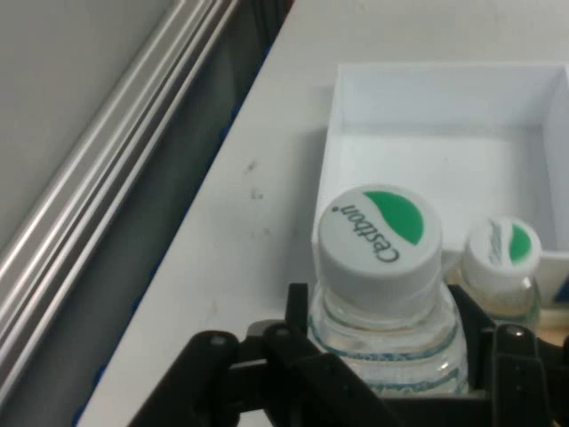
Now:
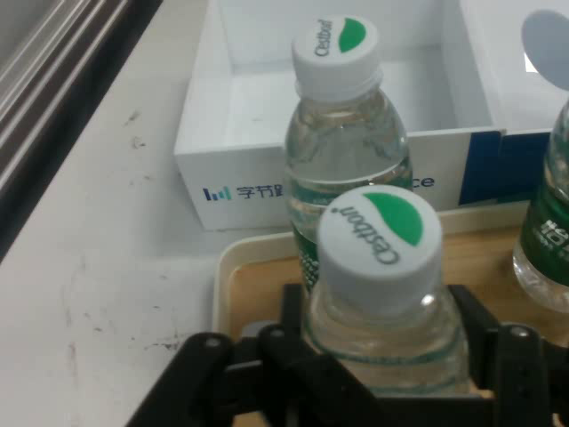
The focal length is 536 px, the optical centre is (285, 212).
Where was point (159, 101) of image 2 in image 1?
[275, 152]
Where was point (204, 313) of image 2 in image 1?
hidden
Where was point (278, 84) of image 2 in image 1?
[385, 149]
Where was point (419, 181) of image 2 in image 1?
hidden
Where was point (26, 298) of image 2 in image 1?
[168, 333]
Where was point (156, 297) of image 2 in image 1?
hidden
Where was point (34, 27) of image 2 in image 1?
[148, 43]
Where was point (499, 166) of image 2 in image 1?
out of view
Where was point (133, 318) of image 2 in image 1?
hidden
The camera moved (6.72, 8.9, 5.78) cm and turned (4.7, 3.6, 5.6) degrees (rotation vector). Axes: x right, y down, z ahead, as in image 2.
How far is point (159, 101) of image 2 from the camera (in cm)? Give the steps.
In image 1: (275, 152)
Lens distortion: small
Corrected for the turn = (275, 152) rotated by (-4.7, -3.6, -5.6) degrees = (238, 199)
Disparity in y = 199 − 101 = 98 px
Pixels from centre = 199 − 212 = -13 px
Depth = (focal length × move down − pixels from centre × move ahead) / disparity = (536 × 8.9 − (-13) × 5.78) / 98 = (4770.4 − (-75.14)) / 98 = 4845.54 / 98 = 49.4 cm
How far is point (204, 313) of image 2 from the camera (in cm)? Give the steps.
In image 1: hidden, so can't triangulate
Depth ≈ 35.0 cm
